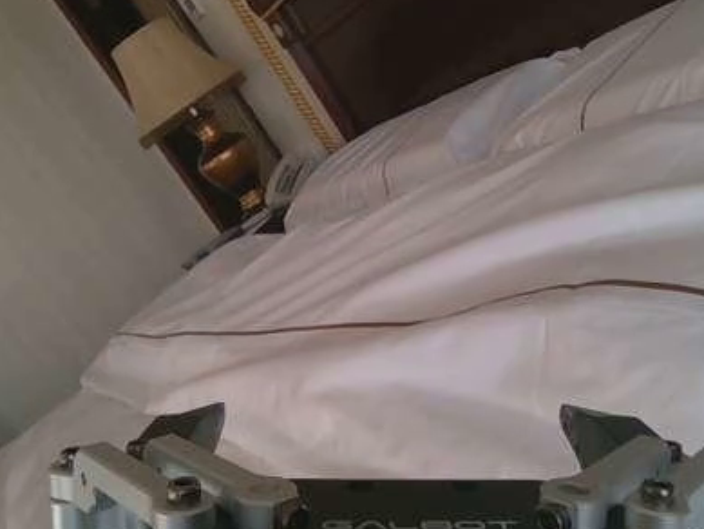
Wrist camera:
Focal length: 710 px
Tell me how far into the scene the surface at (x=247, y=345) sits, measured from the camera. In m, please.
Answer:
0.80
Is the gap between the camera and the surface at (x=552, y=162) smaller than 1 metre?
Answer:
Yes
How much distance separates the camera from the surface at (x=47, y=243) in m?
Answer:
3.45
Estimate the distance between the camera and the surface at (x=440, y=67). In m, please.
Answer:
1.72
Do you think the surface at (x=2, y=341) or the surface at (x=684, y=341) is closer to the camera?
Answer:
surface at (x=684, y=341)
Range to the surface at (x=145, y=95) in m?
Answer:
2.37
